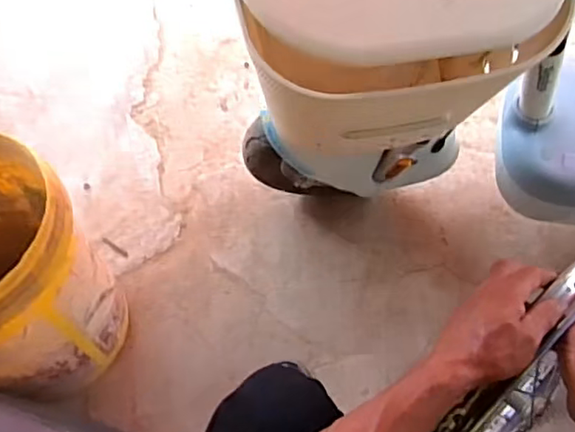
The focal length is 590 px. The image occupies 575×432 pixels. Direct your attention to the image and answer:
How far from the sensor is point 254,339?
1.039m

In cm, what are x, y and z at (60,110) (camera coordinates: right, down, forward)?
(-46.7, -21.9, 136.4)

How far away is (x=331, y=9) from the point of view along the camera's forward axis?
493mm

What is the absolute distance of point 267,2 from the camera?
48.8cm

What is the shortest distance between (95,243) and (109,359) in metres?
0.249

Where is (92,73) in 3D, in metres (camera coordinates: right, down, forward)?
(-0.418, -0.312, 1.418)

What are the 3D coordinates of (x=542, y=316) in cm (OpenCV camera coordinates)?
(22.4, 8.7, 47.8)

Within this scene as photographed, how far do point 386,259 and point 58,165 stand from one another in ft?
2.266

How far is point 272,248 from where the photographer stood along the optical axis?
1.129 meters

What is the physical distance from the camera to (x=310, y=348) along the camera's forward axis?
1.030 metres

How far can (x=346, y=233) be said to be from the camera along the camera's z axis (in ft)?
3.704

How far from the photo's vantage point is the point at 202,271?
113.2 centimetres

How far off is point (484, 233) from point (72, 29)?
107.4 centimetres

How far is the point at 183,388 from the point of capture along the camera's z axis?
40.02 inches

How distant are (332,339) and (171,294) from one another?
1.017 ft

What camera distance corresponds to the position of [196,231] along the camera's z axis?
3.843 feet
